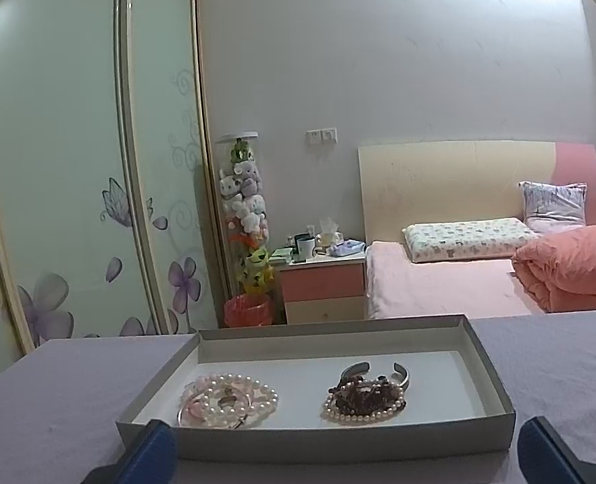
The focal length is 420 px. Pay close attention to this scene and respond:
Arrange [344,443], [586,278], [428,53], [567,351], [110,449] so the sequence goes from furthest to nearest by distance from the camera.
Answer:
[428,53]
[586,278]
[567,351]
[110,449]
[344,443]

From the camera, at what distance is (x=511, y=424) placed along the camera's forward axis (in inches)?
9.69

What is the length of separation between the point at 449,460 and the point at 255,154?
224.9 cm

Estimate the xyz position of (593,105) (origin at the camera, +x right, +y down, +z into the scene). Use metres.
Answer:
(1.762, -0.936, 1.995)

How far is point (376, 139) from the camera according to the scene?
2282mm

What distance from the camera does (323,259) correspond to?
6.933 feet

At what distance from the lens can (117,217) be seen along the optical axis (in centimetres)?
152.9

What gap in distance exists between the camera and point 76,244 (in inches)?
49.57

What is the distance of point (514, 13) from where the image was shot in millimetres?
2002

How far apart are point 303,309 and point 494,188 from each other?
4.144ft

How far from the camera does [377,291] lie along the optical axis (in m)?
1.592

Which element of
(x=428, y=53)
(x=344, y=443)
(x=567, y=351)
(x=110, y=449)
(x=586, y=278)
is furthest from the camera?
(x=428, y=53)

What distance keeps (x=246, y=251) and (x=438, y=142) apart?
123.3 cm

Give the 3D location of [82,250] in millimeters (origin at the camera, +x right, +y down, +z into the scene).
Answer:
(-742, 2, 1296)

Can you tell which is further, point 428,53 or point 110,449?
point 428,53

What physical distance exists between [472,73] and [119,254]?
6.721ft

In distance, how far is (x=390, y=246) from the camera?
219.3 cm

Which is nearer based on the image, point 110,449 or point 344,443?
point 344,443

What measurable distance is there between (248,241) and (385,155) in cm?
89.1

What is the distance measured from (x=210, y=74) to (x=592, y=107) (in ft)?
7.647

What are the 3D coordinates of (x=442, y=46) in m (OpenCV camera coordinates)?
(0.786, -1.167, 2.126)

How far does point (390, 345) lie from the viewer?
0.449m

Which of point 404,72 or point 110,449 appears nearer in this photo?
point 110,449
